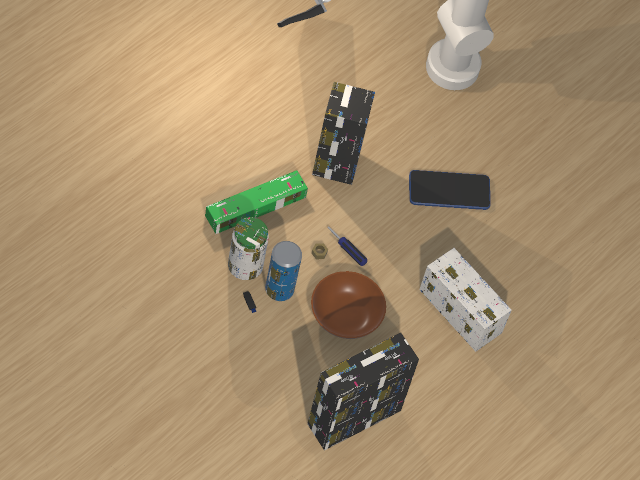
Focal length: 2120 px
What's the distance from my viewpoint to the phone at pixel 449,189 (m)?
3.94

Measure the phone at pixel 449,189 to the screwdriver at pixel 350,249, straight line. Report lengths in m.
0.24

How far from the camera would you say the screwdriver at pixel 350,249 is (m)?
3.84

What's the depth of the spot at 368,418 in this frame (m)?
3.65

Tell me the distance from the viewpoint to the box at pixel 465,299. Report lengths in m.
3.73

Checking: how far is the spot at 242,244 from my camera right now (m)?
3.70

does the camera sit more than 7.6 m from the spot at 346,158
no

